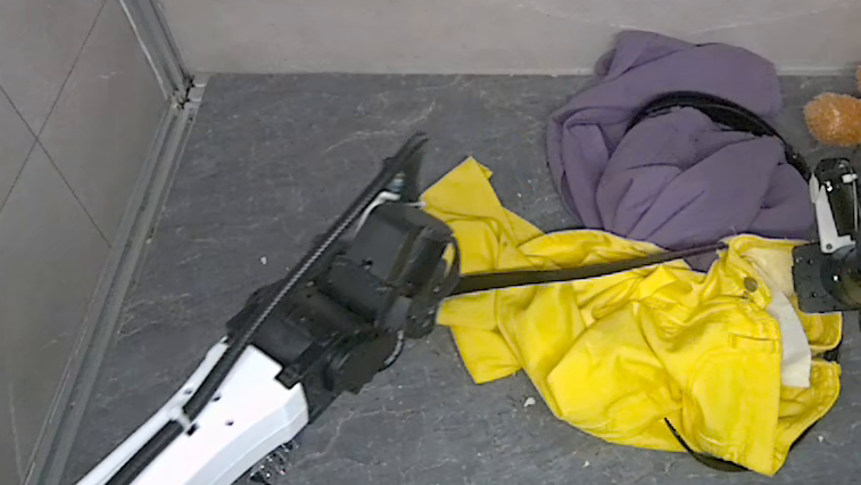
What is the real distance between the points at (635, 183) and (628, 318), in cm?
16.4
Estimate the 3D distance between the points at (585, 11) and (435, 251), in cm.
65.3
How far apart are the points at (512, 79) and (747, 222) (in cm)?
43.6
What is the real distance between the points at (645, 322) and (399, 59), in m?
0.576
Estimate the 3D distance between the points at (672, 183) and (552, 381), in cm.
28.2
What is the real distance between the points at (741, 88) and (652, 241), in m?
0.347
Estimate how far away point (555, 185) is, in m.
1.093
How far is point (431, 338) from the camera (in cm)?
96.3
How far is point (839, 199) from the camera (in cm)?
71.0
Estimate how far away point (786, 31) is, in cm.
121.7
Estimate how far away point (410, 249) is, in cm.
58.5
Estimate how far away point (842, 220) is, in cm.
71.2
